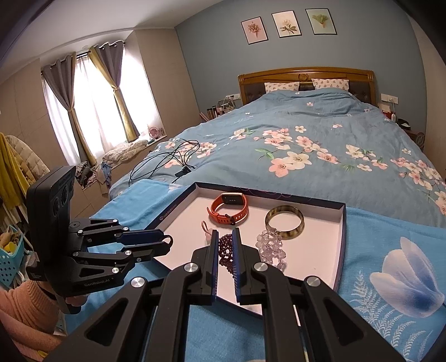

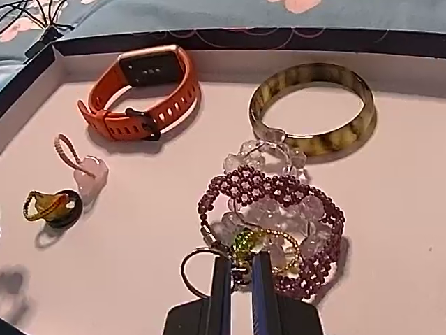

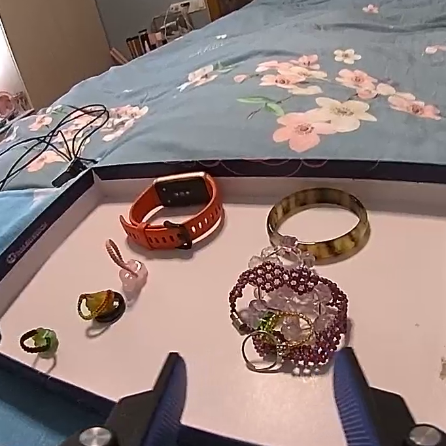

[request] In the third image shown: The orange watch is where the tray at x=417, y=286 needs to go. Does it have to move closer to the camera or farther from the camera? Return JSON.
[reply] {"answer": "farther"}
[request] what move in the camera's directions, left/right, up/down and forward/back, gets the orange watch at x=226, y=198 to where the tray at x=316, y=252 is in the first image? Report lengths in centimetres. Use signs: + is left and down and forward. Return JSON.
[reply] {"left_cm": -12.1, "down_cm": 7.2, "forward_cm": -12.1}
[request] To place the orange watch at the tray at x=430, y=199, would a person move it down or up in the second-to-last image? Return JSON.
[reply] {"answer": "down"}
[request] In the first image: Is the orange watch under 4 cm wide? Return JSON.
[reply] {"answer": false}
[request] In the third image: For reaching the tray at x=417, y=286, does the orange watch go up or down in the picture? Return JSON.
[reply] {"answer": "down"}
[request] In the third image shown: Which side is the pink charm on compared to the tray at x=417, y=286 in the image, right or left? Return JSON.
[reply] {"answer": "left"}
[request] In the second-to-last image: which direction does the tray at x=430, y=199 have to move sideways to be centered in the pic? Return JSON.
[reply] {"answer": "left"}
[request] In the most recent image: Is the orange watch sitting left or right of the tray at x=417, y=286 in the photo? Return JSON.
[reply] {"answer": "left"}
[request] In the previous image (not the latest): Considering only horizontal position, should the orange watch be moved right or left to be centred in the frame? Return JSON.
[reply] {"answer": "right"}
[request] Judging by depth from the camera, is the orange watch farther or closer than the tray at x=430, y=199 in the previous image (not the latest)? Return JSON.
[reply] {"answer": "farther"}
